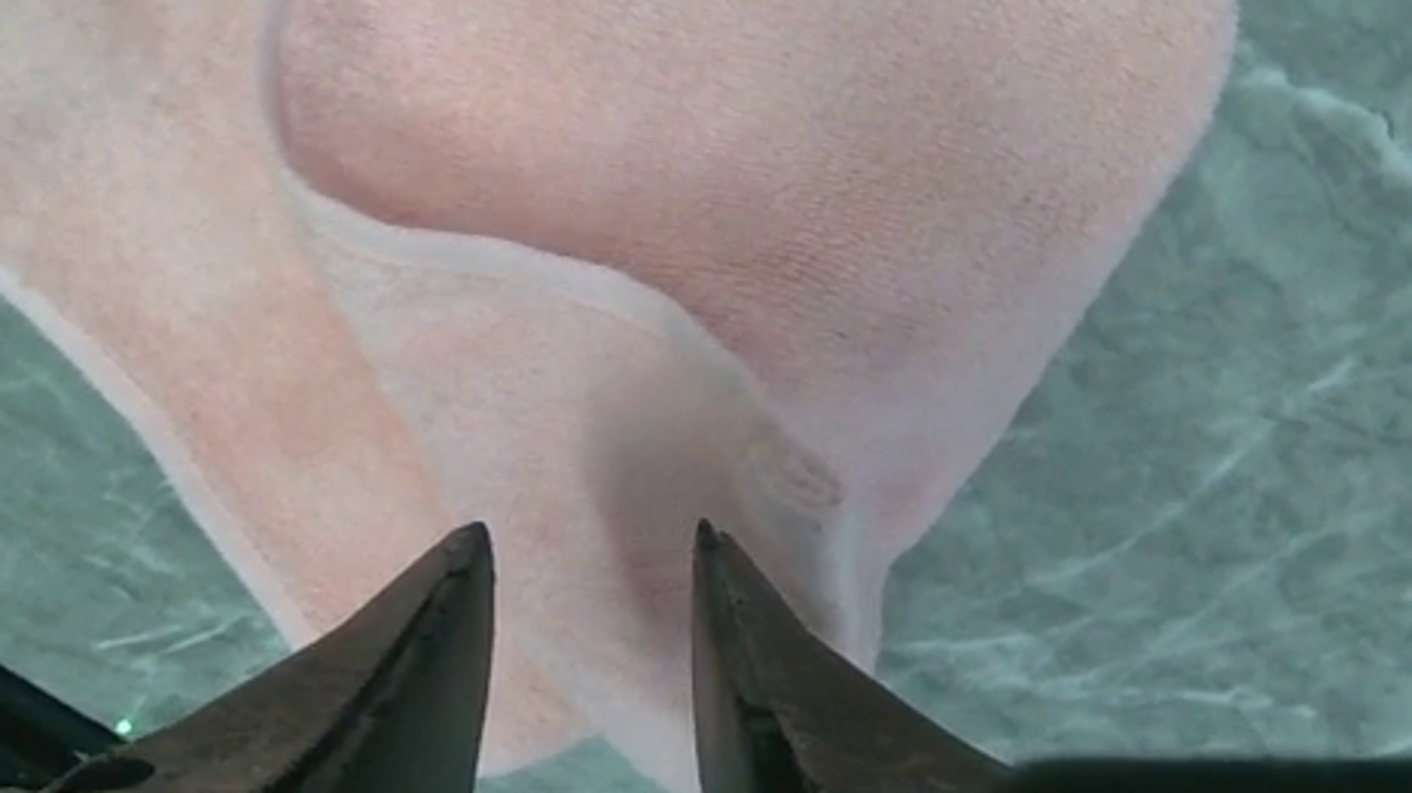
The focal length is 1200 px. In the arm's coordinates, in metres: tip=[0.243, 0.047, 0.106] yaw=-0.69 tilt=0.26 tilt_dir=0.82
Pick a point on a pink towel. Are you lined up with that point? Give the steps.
Pink towel: pixel (577, 114)
Spot straight below the gripper: (594, 378)
Error right in the image ≈ -0.003 m
Error up in the image ≈ 0.025 m
Image right, in the arm's axes = (cos(yaw), sin(yaw)) = (cos(-0.69), sin(-0.69)) = (0.771, -0.637)
Image up, in the arm's axes = (-sin(yaw), cos(yaw)) = (0.637, 0.771)
Move = error right · image right + error up · image up = -0.003 · (0.771, -0.637) + 0.025 · (0.637, 0.771) = (0.014, 0.021) m
Target = tip + move = (0.243, 0.047) + (0.014, 0.021) = (0.257, 0.068) m
Distance to move = √(0.014² + 0.021²) = 0.025 m
Lined up (within 0.02 m)? 0.025 ≥ 0.02, so no
